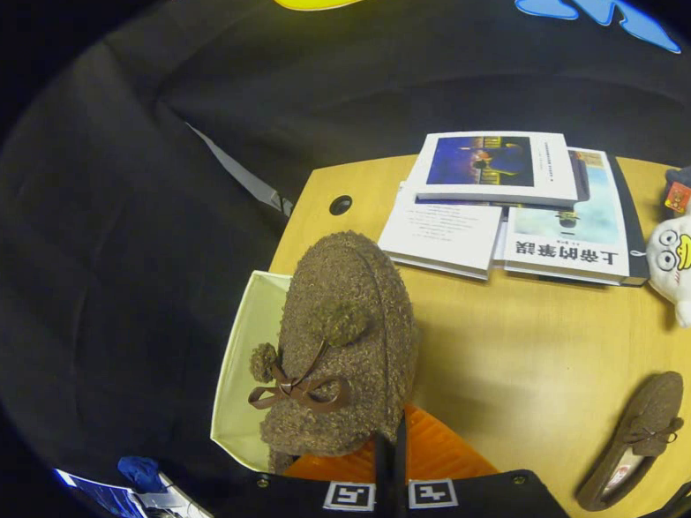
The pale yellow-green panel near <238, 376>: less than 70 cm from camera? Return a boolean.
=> true
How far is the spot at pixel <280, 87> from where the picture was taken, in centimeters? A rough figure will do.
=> 56 cm
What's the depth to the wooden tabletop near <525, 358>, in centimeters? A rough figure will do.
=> 31 cm
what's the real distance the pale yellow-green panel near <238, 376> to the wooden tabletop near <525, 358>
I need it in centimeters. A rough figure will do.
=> 39 cm
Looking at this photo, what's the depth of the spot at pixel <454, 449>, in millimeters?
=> 78 mm
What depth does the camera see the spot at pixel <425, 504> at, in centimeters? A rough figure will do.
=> 5 cm
